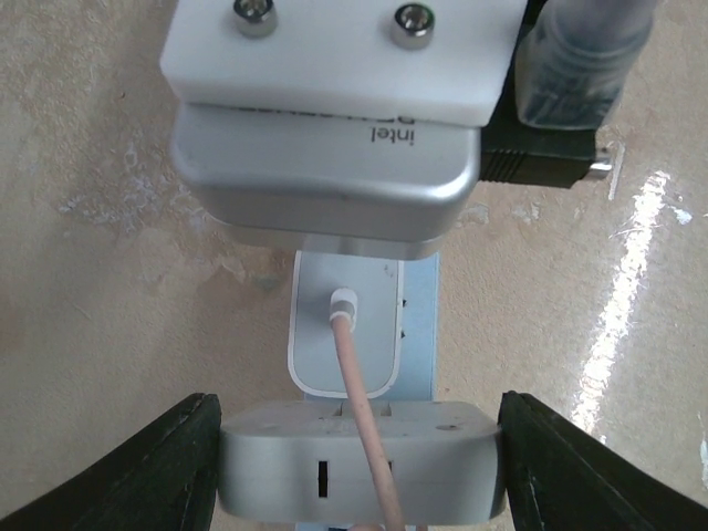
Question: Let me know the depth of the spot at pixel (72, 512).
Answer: Its depth is about 0.054m.

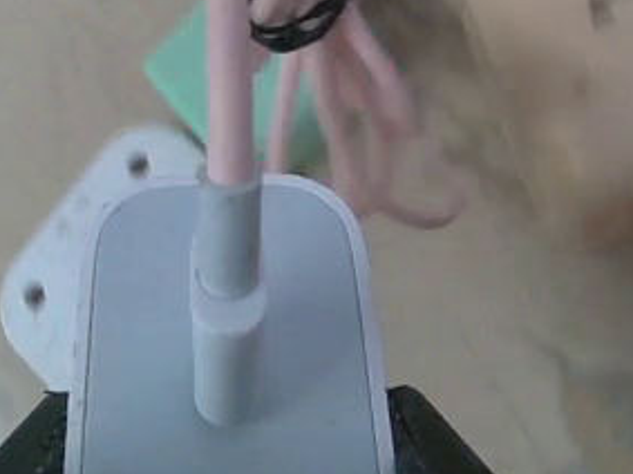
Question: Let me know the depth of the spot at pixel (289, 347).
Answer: Its depth is about 0.087m.

